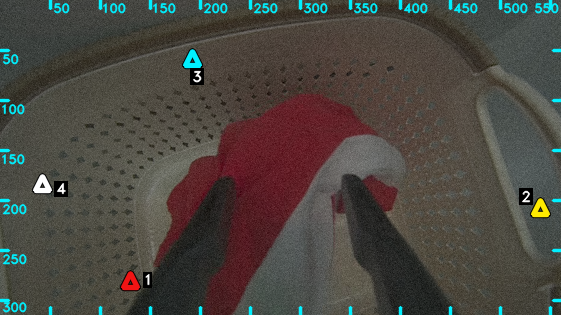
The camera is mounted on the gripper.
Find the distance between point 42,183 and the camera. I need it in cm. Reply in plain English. 16.6 centimetres.
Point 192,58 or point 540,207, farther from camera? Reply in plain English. Point 540,207 is the more distant one.
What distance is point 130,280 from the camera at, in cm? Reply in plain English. Estimated at 22.8 centimetres.
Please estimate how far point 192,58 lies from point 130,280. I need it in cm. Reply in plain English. Approximately 17.9 centimetres.
